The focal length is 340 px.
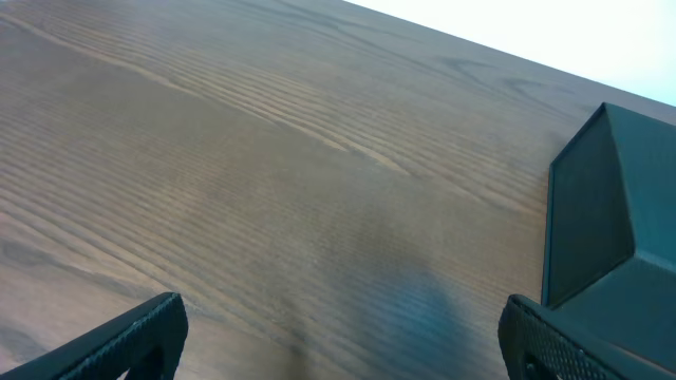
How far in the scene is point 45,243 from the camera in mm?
224

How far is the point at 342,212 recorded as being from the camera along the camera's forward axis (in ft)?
0.917

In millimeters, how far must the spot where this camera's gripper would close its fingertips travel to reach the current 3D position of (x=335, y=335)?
133

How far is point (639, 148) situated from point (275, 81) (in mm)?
337

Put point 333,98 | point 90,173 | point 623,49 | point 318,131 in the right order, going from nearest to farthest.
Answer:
point 90,173, point 318,131, point 333,98, point 623,49

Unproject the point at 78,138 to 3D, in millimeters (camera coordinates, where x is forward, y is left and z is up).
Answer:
(286, 221, 44)

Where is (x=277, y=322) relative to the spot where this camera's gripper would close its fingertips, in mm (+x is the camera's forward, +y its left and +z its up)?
(120, 39, -49)

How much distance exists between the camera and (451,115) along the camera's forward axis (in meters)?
0.396

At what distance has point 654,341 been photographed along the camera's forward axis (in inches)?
8.59

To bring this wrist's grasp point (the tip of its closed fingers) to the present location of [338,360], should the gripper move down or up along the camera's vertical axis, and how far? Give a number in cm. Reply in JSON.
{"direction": "down", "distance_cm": 6.9}

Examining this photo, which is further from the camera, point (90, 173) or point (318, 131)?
point (318, 131)

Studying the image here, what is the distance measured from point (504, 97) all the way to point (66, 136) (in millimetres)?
477

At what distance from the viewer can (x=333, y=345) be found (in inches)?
8.29

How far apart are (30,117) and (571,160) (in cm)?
48.3

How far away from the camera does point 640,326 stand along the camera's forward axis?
0.214m

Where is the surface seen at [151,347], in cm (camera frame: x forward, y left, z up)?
(8.0, 4.5, -3.7)

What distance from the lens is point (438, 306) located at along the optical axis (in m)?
0.238

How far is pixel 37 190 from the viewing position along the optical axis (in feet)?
0.815

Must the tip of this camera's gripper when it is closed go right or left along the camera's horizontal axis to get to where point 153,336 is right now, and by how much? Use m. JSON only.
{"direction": "left", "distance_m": 0.043}

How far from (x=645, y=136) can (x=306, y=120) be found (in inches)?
11.21

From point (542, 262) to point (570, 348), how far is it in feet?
0.800

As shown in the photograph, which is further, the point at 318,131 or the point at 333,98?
the point at 333,98

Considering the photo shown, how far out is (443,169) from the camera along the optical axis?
33.3 centimetres

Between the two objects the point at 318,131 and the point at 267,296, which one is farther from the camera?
the point at 318,131

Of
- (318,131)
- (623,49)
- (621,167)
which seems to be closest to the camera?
(621,167)

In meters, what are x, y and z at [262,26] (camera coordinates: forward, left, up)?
(0.465, 0.107, 0.223)

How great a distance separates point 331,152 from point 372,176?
4.6 cm
